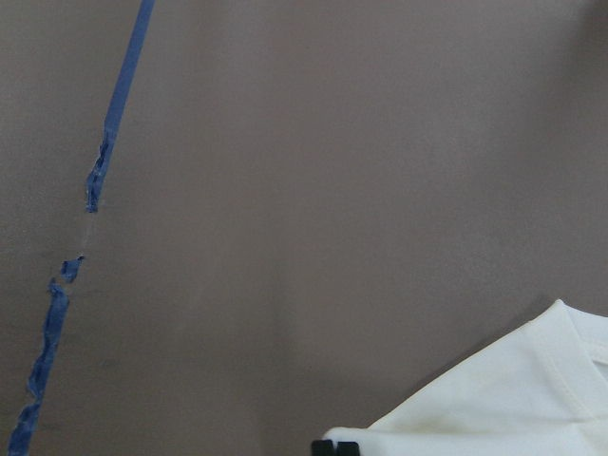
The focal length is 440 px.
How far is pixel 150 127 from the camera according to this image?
283mm

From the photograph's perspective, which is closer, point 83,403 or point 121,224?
point 83,403

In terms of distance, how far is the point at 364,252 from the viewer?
0.834 feet

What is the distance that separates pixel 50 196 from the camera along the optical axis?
260 millimetres

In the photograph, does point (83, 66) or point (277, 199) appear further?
point (83, 66)

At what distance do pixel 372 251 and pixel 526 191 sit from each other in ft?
0.352

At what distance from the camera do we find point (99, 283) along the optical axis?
0.788ft

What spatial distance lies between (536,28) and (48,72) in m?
0.354

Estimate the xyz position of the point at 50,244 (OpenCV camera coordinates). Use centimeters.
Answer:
(-14.3, 0.8, 24.8)

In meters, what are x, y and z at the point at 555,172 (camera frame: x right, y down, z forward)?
(0.160, -0.037, 0.281)

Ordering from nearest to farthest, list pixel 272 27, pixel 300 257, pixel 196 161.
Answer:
pixel 300 257
pixel 196 161
pixel 272 27

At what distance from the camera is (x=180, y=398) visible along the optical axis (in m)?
0.218

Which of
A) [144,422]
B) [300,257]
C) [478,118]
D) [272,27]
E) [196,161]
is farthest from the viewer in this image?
[272,27]

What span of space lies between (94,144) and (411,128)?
203 millimetres

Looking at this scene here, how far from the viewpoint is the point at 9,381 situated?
0.715 feet

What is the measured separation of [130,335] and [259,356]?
2.68 inches

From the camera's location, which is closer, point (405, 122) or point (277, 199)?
point (277, 199)

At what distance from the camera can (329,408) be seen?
22.0cm

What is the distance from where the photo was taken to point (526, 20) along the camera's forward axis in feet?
1.108

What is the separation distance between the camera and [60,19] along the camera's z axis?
31.8 cm

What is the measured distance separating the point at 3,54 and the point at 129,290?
0.660ft

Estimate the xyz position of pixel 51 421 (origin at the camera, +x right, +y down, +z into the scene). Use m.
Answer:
(-0.122, 0.092, 0.211)
